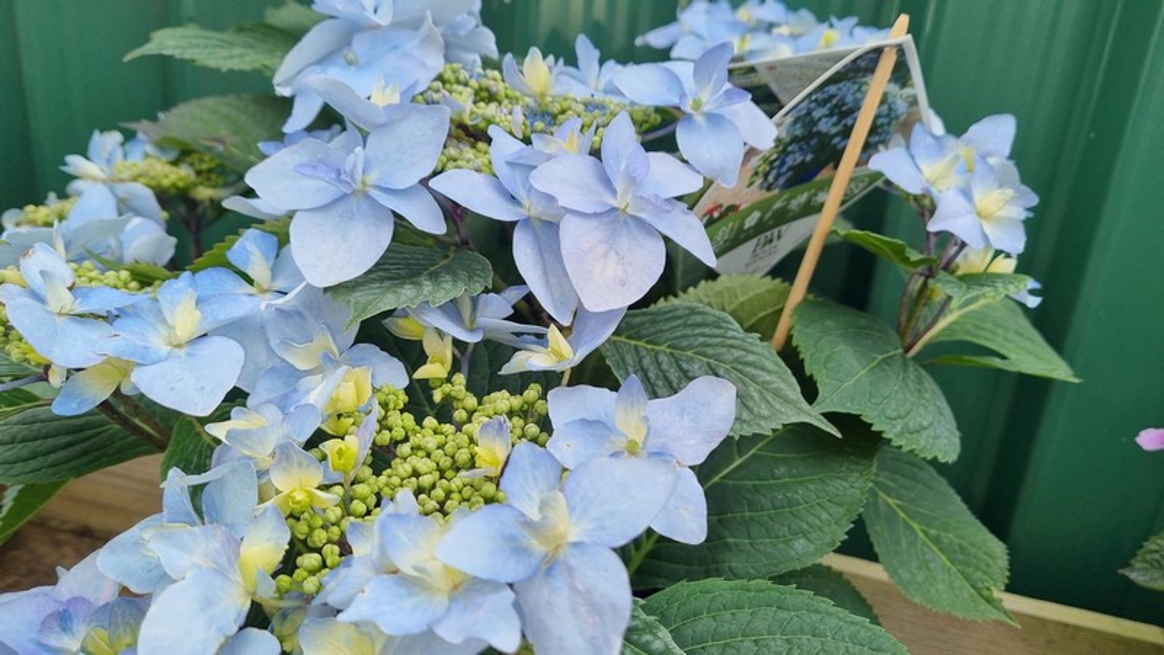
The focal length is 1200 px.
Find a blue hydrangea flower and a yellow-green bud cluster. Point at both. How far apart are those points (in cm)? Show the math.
Blue hydrangea flower: at (355, 191), depth ≈ 41.7 cm
Yellow-green bud cluster: at (412, 467), depth ≈ 37.4 cm
Difference in the image plane ≈ 9.5 cm
Depth difference = 41.7 − 37.4 = 4.3 cm
Straight-line distance = √(difference in the image plane² + depth difference²) = √(9.5² + 4.3²) = 10.4 cm
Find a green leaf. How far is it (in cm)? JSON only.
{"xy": [710, 352], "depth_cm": 45.5}
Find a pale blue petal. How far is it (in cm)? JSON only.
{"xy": [192, 376], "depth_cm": 38.6}
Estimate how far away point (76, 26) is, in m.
0.686
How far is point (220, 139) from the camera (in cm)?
60.9
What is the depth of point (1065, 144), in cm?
60.2
